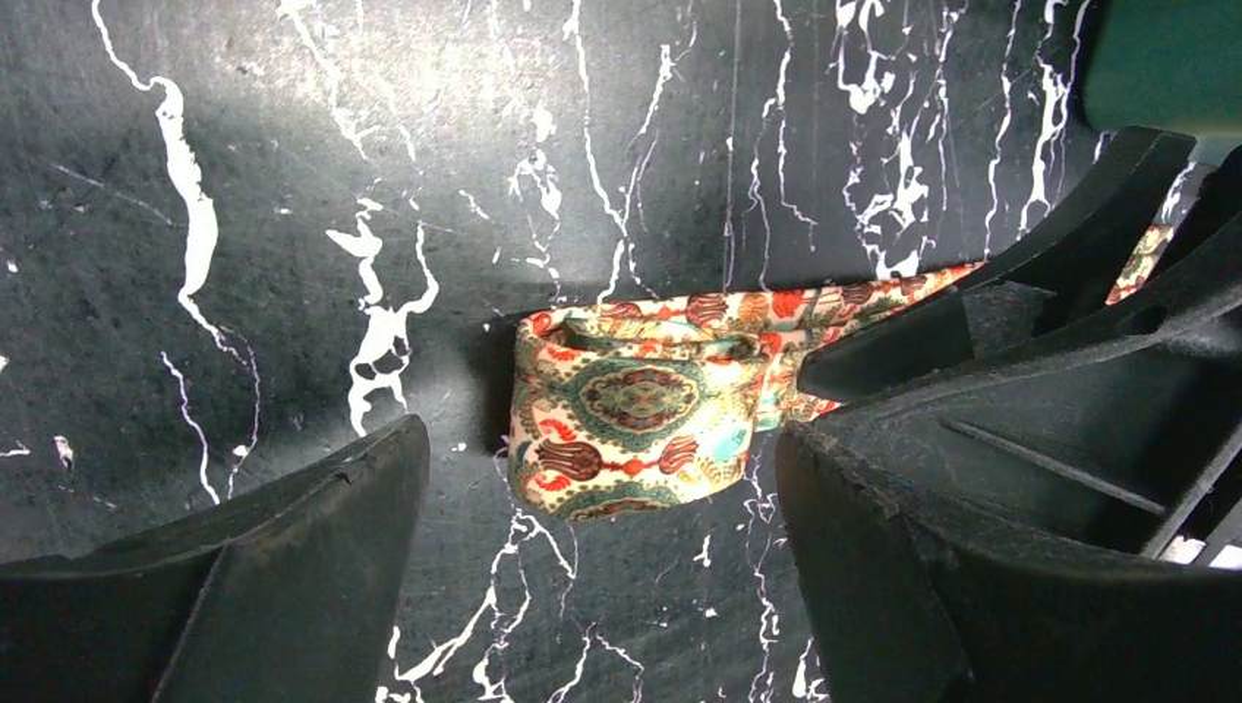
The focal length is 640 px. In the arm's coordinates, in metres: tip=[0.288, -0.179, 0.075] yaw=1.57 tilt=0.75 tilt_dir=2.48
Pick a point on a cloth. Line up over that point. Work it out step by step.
Cloth: at (653, 380)
Going straight down, the gripper lands at: (554, 398)
Gap right in the picture ≈ 0.023 m
Gap up in the picture ≈ 0.006 m
Picture right, in the arm's axes = (cos(yaw), sin(yaw)) = (cos(1.57), sin(1.57)) = (0.001, 1.000)
Picture up, in the arm's axes = (-sin(yaw), cos(yaw)) = (-1.000, 0.001)
Move = gap right * picture right + gap up * picture up = 0.023 * (0.001, 1.000) + 0.006 * (-1.000, 0.001) = (-0.006, 0.023) m
Target = tip + move = (0.288, -0.179) + (-0.006, 0.023) = (0.282, -0.156) m
Distance to move = sqrt((-0.006)^2 + 0.023^2) = 0.024 m
Already lined up (within 0.02 m)? 0.024 >= 0.02, so no
